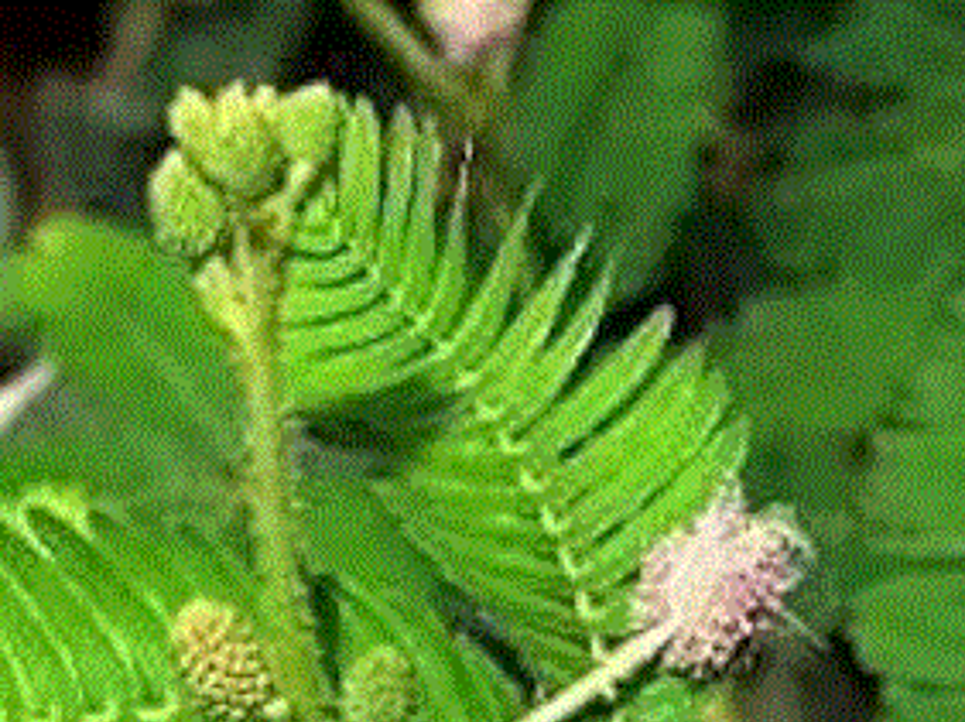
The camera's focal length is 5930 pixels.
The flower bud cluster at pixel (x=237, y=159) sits 12.5 in from the camera.
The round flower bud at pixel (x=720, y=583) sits 13.3 in from the camera.
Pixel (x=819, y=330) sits 19.7 in from the camera.
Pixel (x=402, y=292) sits 13.9 in from the camera.
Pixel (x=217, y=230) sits 12.6 in from the camera.
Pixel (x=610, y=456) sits 13.9 in from the camera.
